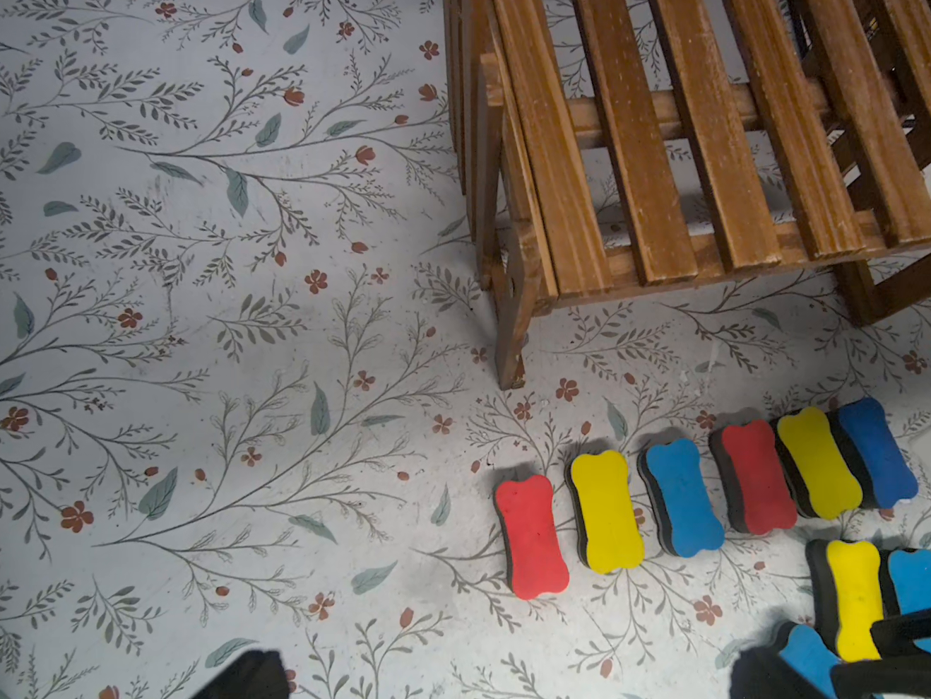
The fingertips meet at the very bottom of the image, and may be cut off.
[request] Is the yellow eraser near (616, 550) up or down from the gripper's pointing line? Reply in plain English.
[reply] It's down.
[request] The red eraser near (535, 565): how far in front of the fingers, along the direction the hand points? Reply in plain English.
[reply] 160 millimetres or so.
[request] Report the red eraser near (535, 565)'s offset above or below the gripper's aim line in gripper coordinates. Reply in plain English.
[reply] It's 130 millimetres down in the gripper's frame.
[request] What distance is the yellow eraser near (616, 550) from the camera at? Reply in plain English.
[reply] About 303 millimetres.
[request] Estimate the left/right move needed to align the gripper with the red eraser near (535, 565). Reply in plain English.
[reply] Looks like 22 millimetres to the right.
